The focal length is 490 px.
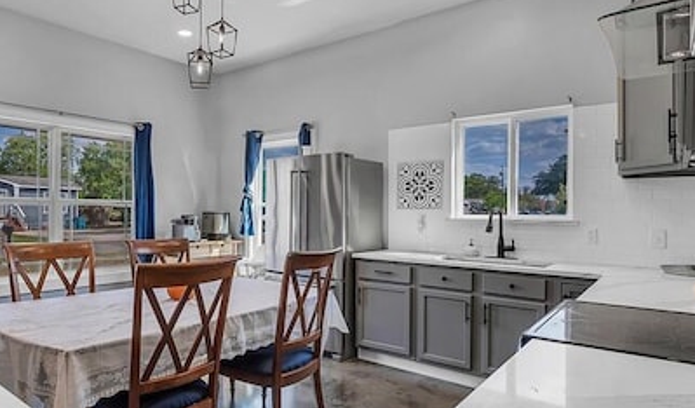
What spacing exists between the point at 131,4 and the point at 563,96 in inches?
139

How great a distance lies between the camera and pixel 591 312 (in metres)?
1.80

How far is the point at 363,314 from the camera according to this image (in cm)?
419

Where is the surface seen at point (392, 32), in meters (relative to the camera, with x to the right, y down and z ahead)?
(0.38, -1.57, 4.85)

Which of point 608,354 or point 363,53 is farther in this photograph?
point 363,53

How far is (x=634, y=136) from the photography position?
124 inches

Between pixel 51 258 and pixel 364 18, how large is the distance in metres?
3.33

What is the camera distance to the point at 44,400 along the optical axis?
1593mm

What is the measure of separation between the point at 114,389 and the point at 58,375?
229 millimetres

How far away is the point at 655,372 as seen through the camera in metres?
1.14

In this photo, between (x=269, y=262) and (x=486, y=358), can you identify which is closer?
(x=486, y=358)

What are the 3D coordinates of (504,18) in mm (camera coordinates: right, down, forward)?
(1201, -1455, 4311)

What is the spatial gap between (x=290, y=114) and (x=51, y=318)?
3809 mm

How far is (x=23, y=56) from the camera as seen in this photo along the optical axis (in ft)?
13.7

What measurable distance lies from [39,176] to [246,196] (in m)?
2.16

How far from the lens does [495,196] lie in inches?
169

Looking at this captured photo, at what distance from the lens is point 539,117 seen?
4128 millimetres

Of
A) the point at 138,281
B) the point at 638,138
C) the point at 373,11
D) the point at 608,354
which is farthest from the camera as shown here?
the point at 373,11

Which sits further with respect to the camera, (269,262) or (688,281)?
(269,262)

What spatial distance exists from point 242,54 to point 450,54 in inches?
87.9

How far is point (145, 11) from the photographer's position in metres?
4.27

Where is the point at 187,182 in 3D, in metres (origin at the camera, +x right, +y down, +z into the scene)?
(-1.92, -0.25, 5.68)

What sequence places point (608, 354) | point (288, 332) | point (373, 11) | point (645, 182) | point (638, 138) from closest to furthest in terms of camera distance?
point (608, 354), point (288, 332), point (638, 138), point (645, 182), point (373, 11)
